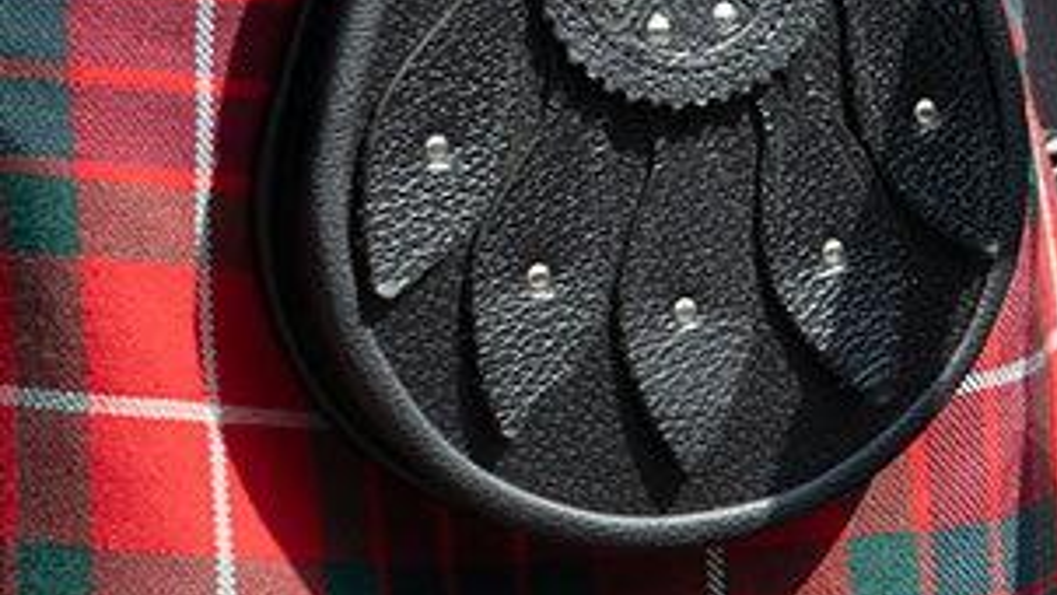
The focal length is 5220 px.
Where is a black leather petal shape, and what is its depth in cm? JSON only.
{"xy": [841, 232], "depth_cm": 107.3}
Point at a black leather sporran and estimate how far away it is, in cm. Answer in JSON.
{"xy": [652, 75], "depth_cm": 104.6}
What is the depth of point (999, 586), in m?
1.105
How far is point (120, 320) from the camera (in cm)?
103.5
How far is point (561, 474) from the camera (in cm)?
104.4
